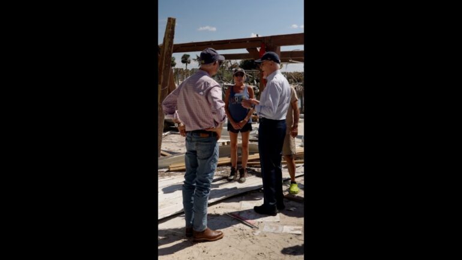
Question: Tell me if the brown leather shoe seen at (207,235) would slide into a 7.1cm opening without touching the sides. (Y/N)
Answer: N.

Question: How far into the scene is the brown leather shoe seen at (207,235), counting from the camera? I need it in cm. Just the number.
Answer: 485.8

